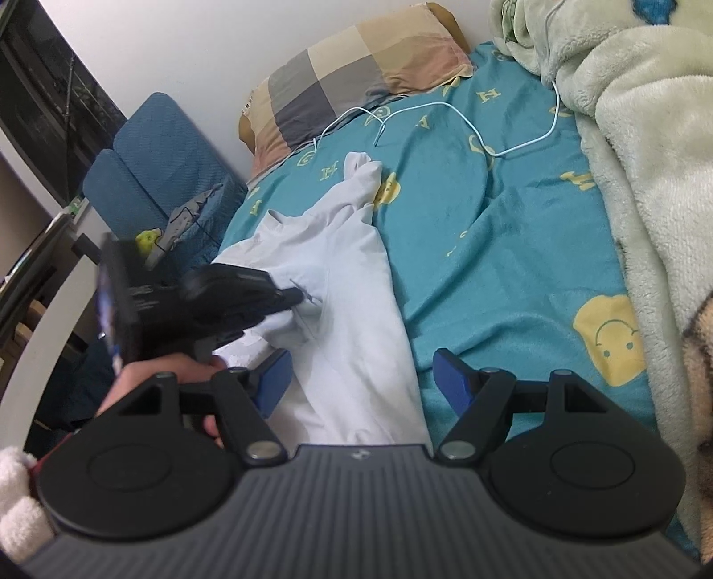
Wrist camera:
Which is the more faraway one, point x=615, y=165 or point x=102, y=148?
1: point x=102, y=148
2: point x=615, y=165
1
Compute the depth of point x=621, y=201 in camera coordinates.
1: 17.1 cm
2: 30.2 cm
1
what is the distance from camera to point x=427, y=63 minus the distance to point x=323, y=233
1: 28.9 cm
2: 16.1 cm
1
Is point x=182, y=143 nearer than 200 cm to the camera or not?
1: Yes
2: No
1
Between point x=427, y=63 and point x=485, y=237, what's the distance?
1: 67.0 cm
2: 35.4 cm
1
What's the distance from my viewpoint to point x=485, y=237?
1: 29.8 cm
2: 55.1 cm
1
